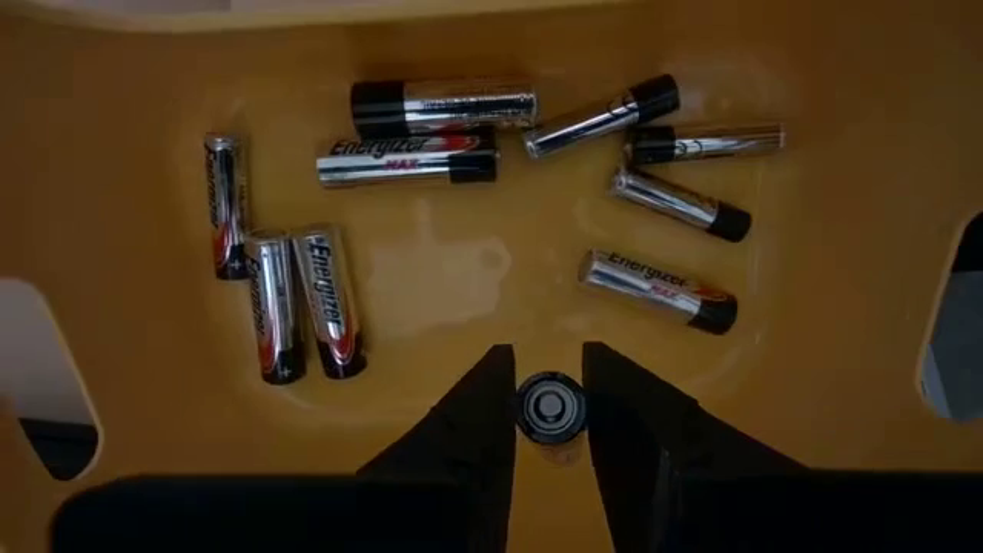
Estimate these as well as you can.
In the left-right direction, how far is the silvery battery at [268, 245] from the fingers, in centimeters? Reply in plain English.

In the left-right direction, the silvery battery at [268, 245] is displaced from the claw by 7.7cm to the left.

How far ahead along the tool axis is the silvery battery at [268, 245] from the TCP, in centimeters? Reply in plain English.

Along the tool axis, the silvery battery at [268, 245] sits beyond the tool tip by 4.4cm.

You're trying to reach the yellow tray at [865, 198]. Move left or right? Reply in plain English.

To reach the yellow tray at [865, 198], the hand has to go right.

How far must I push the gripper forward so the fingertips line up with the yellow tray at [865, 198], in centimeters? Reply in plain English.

Counting only the direction the gripper points, the yellow tray at [865, 198] is ahead of the jaw tips by 2.6cm.

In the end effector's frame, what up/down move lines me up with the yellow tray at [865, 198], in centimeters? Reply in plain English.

The gripper's vertical error to the yellow tray at [865, 198], expressed in its own frame, is 3.3cm up.

